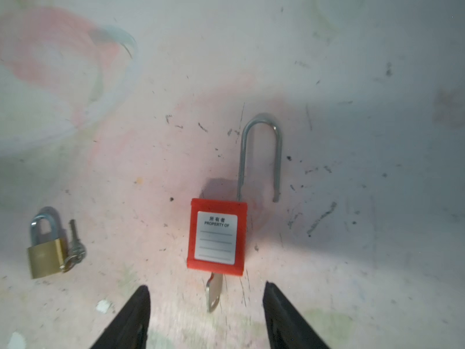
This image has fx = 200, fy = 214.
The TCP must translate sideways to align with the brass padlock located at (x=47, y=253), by 13.6 cm to the left.
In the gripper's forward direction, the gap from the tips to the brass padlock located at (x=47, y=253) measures 6.7 cm.
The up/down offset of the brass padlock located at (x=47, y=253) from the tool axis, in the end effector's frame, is 4.2 cm down.
